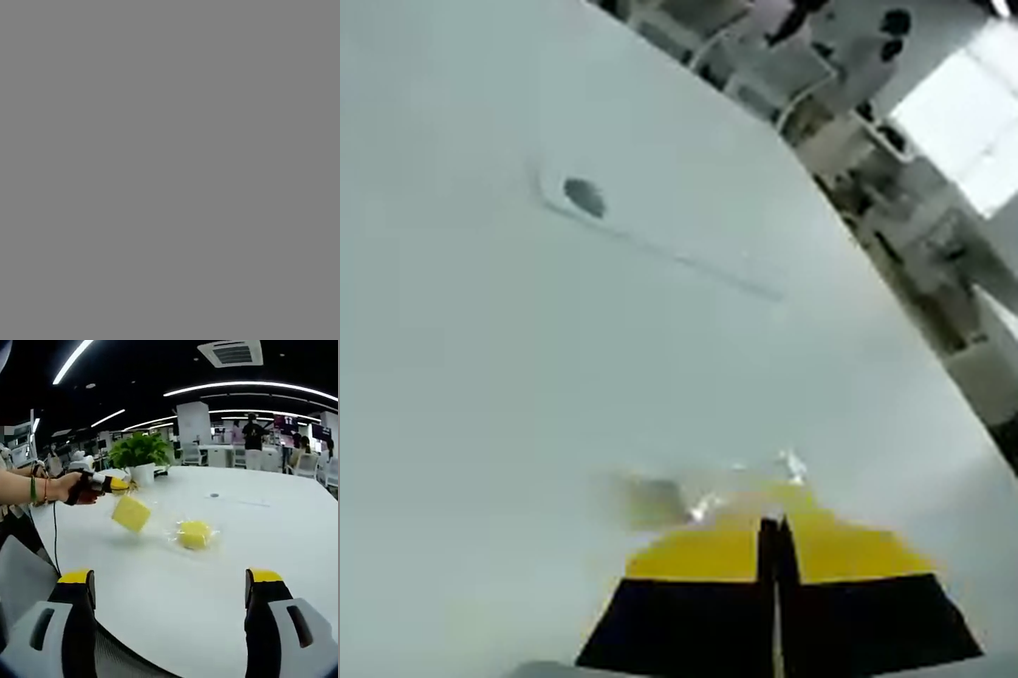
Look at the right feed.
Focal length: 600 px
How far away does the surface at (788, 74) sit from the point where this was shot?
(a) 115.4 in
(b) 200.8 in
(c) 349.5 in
(a) 115.4 in
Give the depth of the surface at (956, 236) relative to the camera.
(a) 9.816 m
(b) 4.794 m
(b) 4.794 m
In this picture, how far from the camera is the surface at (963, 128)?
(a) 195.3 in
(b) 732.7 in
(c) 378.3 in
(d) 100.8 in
(a) 195.3 in
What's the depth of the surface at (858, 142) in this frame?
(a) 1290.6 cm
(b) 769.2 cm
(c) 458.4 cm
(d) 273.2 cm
(c) 458.4 cm
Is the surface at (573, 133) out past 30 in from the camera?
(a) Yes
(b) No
(b) No
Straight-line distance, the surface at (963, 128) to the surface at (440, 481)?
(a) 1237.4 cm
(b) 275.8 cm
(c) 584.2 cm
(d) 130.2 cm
(c) 584.2 cm
